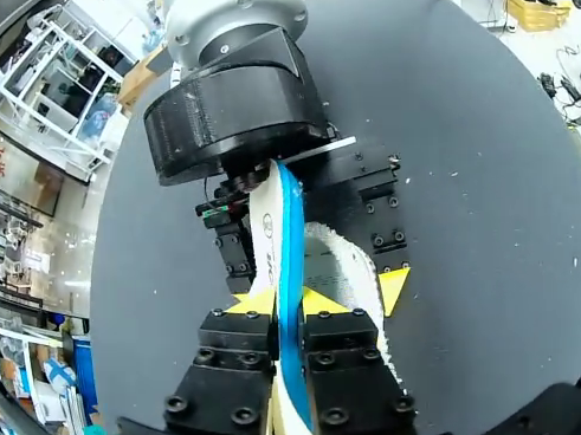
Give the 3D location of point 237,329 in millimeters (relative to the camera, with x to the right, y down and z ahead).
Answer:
(-18, 38, 78)

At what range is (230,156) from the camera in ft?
0.268

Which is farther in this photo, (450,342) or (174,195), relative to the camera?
(174,195)

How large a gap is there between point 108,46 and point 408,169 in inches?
156.54

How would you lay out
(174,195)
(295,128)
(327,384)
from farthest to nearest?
(174,195)
(295,128)
(327,384)

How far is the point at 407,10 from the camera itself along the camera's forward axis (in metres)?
0.227

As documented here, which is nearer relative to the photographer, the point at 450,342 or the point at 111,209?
the point at 450,342

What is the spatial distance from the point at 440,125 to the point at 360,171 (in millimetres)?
120

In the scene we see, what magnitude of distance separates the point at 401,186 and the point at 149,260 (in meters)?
0.283

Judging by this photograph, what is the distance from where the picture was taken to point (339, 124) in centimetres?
21.4

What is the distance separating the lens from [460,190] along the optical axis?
6.04 inches

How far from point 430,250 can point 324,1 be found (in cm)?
42.2

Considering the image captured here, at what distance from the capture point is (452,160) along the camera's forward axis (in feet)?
0.530

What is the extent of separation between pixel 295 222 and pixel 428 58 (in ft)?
0.786

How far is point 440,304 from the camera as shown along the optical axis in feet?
0.455

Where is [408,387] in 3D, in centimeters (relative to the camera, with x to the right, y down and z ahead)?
(8.0, 11.8, 12.8)

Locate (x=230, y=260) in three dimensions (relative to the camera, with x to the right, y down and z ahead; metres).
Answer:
(-0.042, 0.030, 0.169)

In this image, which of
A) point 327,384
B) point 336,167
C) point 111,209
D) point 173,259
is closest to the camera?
point 327,384

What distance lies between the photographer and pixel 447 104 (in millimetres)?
174

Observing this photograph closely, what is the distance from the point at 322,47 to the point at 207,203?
0.247m

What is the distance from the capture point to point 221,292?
212mm

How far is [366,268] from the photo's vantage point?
0.128 m

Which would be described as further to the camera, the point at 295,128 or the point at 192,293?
the point at 192,293
